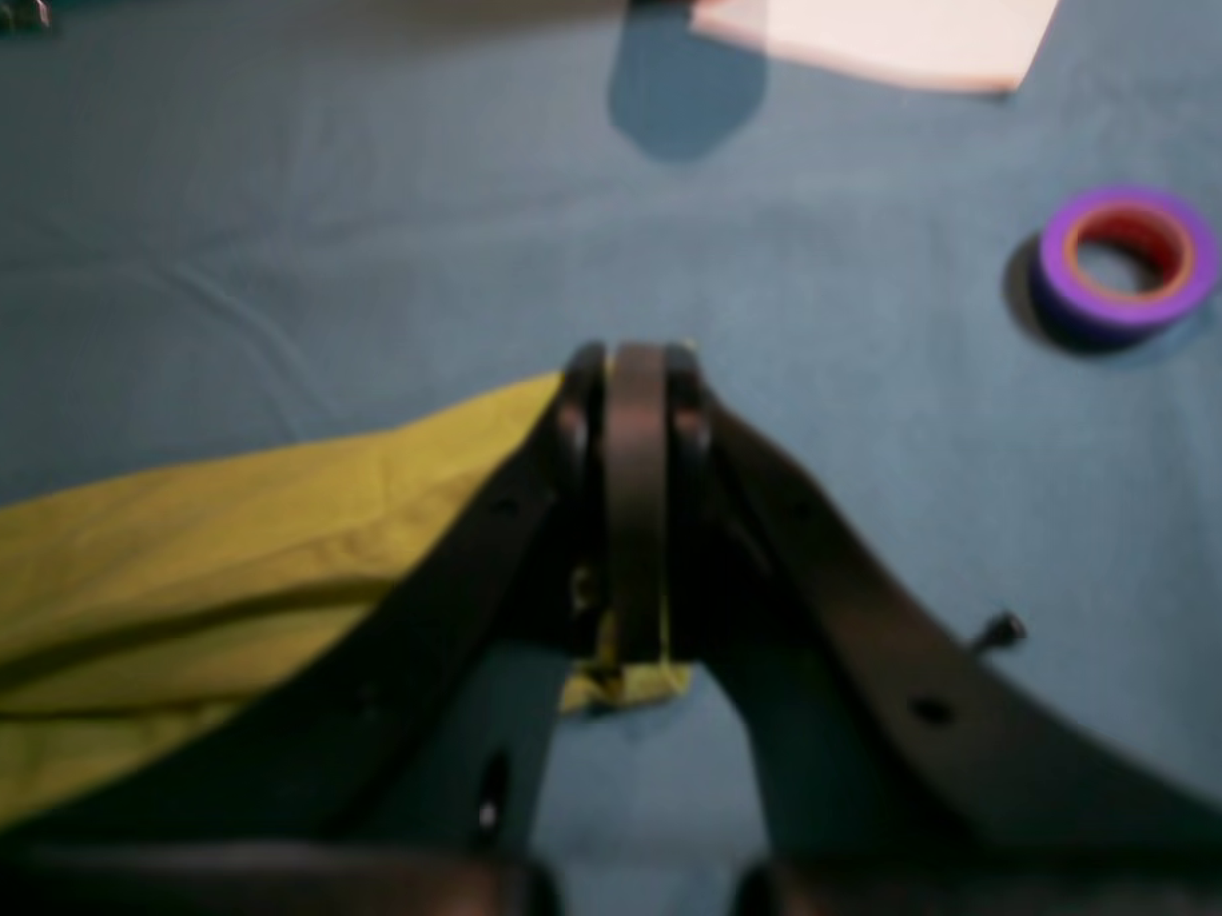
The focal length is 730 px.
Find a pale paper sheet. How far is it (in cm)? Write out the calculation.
Pixel: (892, 16)
Edge pixels: (691, 24), (1047, 24)
Size in pixels = 1047 - 691 = 356 px
Actual size ~ 13.9 cm
Depth = focal length * actual size / size in pixels = 730 * 13.9 / 356 = 28.5 cm
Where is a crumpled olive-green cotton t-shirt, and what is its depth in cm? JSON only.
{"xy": [130, 582], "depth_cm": 23.8}
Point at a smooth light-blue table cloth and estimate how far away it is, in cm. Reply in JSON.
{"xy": [333, 223], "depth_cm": 29.9}
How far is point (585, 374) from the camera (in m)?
0.101
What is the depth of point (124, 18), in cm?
35.9
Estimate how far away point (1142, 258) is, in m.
0.243
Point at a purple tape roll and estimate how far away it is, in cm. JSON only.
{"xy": [1123, 266], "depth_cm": 24.3}
